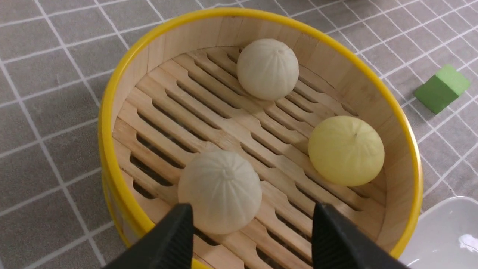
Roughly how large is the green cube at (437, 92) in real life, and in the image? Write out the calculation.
Real size ≈ 4.8 cm
Edge pixels: (424, 104), (460, 73)
Size in the image = √((460 - 424)² + (104 - 73)²) = 48 px
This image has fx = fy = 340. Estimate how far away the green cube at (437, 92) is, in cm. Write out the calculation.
Depth = focal length × real size / size in the image = 340 × 4.8 / 48 = 34.0 cm
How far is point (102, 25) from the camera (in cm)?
28.6
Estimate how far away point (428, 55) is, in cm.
42.2
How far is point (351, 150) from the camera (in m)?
0.232
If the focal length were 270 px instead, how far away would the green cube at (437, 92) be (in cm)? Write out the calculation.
Depth = focal length × real size / size in the image = 270 × 4.8 / 48 = 27.0 cm
